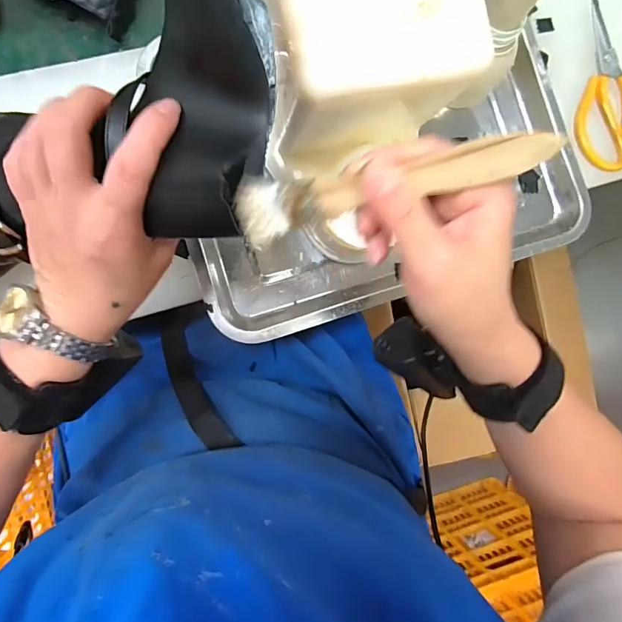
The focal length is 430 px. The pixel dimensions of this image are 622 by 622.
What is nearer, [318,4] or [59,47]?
[318,4]

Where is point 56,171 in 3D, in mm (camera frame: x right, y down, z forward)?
(-124, -68, 197)

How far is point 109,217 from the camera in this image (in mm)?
204

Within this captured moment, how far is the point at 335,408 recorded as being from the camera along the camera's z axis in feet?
1.410

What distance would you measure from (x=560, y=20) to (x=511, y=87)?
10.5cm

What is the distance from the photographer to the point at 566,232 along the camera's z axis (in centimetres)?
43.1

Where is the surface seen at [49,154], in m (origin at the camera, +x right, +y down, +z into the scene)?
(-0.126, -0.076, 0.194)

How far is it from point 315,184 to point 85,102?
119 mm

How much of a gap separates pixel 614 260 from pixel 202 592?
1736 mm

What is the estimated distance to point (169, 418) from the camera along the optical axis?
397 millimetres

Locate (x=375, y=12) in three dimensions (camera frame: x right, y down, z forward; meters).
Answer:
(0.037, -0.173, 0.239)

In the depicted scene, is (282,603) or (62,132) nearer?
(282,603)

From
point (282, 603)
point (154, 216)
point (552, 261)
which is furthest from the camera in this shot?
point (552, 261)

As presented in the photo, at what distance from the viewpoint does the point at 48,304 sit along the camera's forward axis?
0.228 metres

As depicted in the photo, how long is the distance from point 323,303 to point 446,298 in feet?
0.657

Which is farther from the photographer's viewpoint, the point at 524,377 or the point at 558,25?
the point at 558,25

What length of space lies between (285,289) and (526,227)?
0.260 m

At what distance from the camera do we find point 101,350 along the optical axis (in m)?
0.255

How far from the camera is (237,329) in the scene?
376 mm

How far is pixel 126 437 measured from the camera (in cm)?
40.2

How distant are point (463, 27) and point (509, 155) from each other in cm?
13.0

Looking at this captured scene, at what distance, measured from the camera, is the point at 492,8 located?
0.343m

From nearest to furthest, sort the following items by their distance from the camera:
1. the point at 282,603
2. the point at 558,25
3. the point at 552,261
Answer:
the point at 282,603 < the point at 558,25 < the point at 552,261
